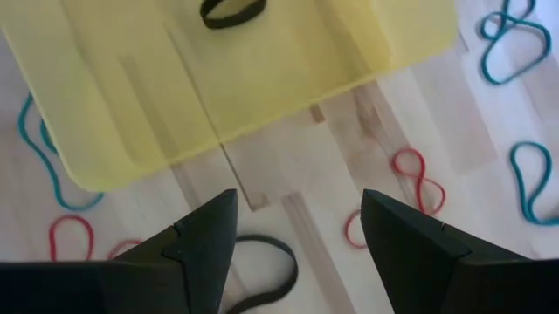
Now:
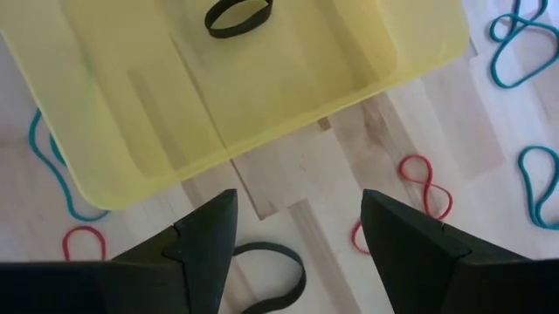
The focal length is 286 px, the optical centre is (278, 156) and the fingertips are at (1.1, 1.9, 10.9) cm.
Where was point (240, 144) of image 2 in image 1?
[232, 131]
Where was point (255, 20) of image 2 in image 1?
[251, 10]
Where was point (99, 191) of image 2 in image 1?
[87, 175]
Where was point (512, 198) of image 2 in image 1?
[505, 194]
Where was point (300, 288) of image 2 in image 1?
[292, 281]
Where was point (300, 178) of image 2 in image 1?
[293, 170]
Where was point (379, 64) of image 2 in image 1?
[371, 57]
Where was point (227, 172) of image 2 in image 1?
[218, 160]
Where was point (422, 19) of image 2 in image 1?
[413, 14]
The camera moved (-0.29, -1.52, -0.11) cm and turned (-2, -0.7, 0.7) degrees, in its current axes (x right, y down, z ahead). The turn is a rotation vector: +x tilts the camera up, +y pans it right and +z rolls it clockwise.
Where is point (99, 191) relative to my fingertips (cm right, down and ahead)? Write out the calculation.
Match in image 1: (87, 175)
Lens distortion: small
Corrected for the turn = (87, 175) rotated by (2, 0.7, -0.7) degrees = (93, 167)
Disparity in y = 167 − 191 = -24 px
Pixels from centre = 167 − 156 = 11 px
Depth = (focal length × move down − pixels from centre × move ahead) ÷ disparity = (286 × (-1.52) − 11 × (-0.11)) ÷ (-24) = (-434.72 − (-1.21)) ÷ (-24) = -433.51 ÷ (-24) = 18.1 cm
Right of the camera ≈ -11.5 cm
Down from the camera ≈ 2.2 cm
From the fingertips = (right, down, depth) − fingertips = (-11.5, 2.2, 18.1) − (1.1, 1.9, 10.9) = (-12.6, 0.3, 7.2) cm
Between the fingers? no
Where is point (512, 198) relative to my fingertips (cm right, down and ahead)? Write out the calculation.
Match in image 1: (505, 194)
Lens distortion: small
Corrected for the turn = (505, 194) rotated by (2, 0.7, -0.7) degrees = (510, 181)
Disparity in y = 181 − 198 = -17 px
Pixels from centre = 181 − 156 = 25 px
Depth = (focal length × move down − pixels from centre × move ahead) ÷ disparity = (286 × (-1.52) − 25 × (-0.11)) ÷ (-17) = (-434.72 − (-2.75)) ÷ (-17) = -431.97 ÷ (-17) = 25.4 cm
Right of the camera ≈ 21.1 cm
Down from the camera ≈ 3.8 cm
From the fingertips = (right, down, depth) − fingertips = (21.1, 3.8, 25.4) − (1.1, 1.9, 10.9) = (20.0, 1.9, 14.5) cm
Between the fingers? no
